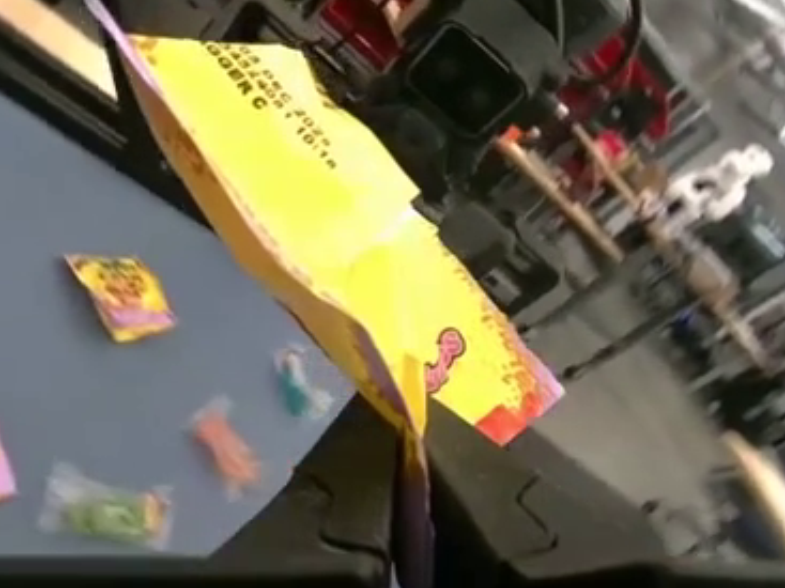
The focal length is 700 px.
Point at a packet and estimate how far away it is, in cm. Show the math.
Position in the image: (90, 509)
Edge pixels: (46, 494), (170, 522)
Size in pixels = √((170 - 46)² + (522 - 494)²) = 127 px
Real size ≈ 7.6 cm
Distance = focal length · real size / size in pixels = 700 · 7.6 / 127 = 41.9 cm
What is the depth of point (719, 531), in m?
3.687
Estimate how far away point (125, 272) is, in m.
0.510
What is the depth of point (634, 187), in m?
3.940
